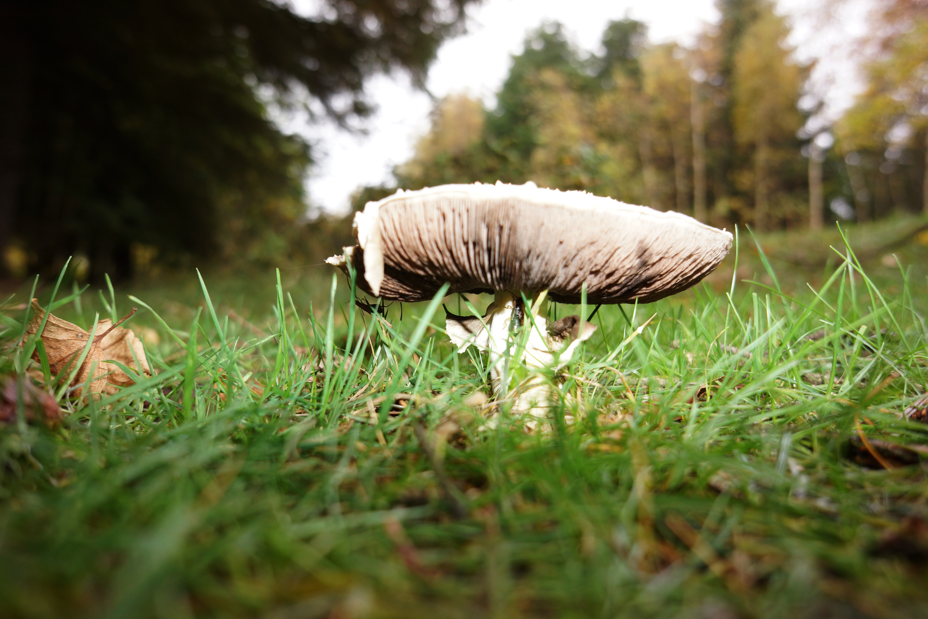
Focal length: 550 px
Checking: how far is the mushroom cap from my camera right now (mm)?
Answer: 168 millimetres, roughly.
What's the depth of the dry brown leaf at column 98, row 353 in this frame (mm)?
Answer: The dry brown leaf at column 98, row 353 sits about 182 millimetres away.
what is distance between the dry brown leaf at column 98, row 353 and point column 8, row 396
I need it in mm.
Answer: roughly 28 millimetres
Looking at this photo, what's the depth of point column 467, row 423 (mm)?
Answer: Maybe 166 millimetres.
